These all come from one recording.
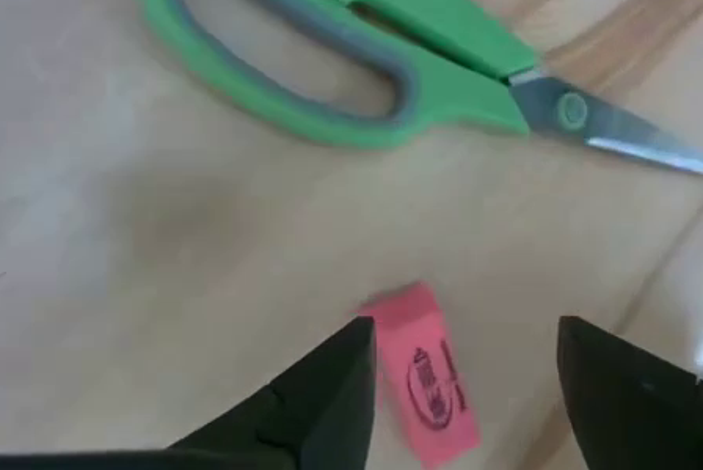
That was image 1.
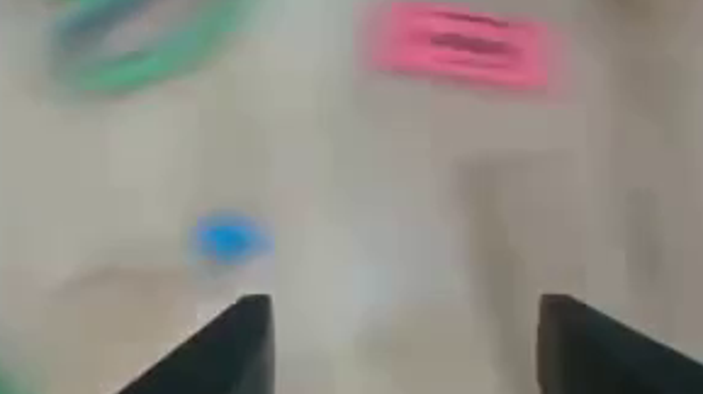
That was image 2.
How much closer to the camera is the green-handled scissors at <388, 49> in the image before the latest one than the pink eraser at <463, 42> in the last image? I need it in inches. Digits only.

4.1

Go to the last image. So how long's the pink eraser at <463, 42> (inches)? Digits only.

2.1

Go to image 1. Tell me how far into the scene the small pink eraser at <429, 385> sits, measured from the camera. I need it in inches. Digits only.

5.6

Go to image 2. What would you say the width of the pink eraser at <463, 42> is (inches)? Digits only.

0.9

